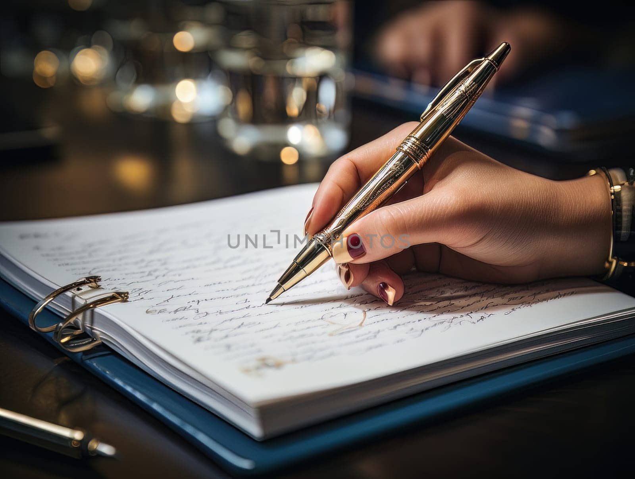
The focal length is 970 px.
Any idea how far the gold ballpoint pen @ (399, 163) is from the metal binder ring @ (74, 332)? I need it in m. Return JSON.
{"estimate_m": 0.140}
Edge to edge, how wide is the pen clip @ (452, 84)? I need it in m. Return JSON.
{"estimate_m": 0.004}
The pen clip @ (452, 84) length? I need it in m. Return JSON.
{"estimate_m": 0.036}
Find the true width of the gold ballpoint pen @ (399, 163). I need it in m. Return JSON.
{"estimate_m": 0.011}
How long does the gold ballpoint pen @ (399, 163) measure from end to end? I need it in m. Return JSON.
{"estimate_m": 0.137}
